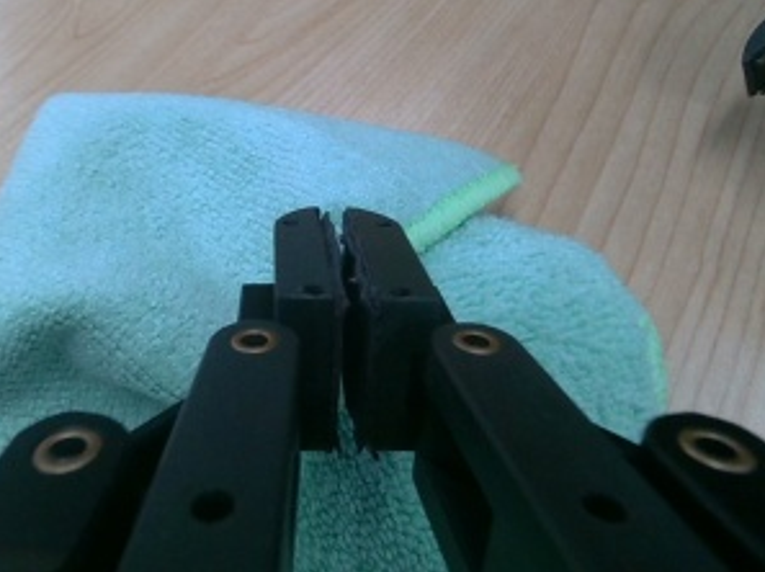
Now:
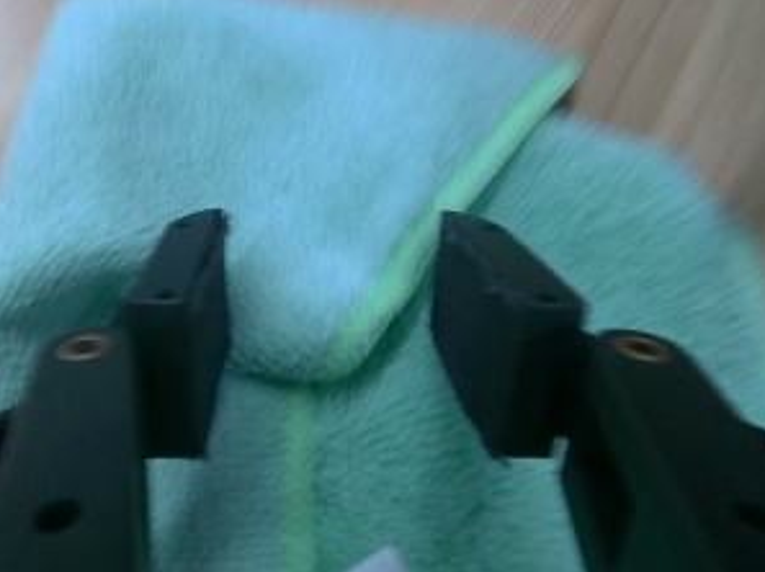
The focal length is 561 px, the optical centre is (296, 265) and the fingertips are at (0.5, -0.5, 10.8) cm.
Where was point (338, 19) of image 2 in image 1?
[293, 116]
